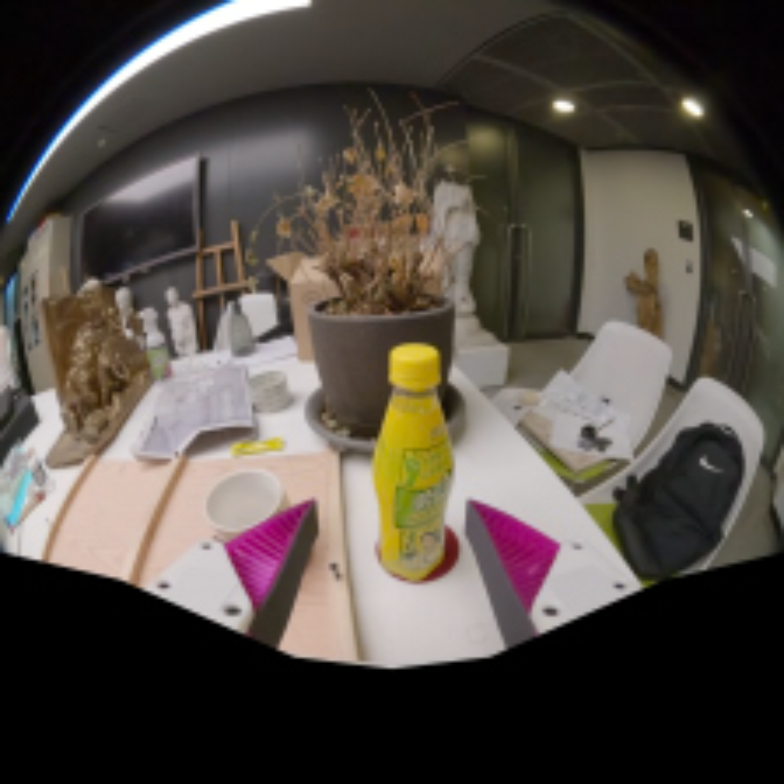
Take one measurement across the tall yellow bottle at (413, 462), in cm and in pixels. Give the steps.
Physical size ~ 5.4 cm
Endpoints: (376, 462), (453, 462)
Size in pixels = 453 - 376 = 77 px
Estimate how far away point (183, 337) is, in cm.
196.2
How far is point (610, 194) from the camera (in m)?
2.237
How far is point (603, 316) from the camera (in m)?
3.014
